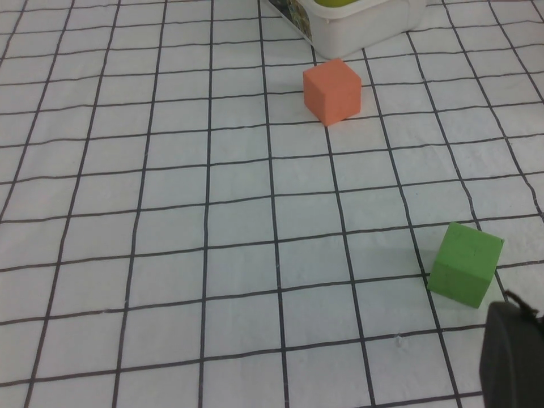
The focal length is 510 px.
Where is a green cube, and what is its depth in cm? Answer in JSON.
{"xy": [465, 272], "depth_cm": 30.5}
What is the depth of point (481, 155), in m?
0.411
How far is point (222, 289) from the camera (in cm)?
33.2
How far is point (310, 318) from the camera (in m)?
0.319
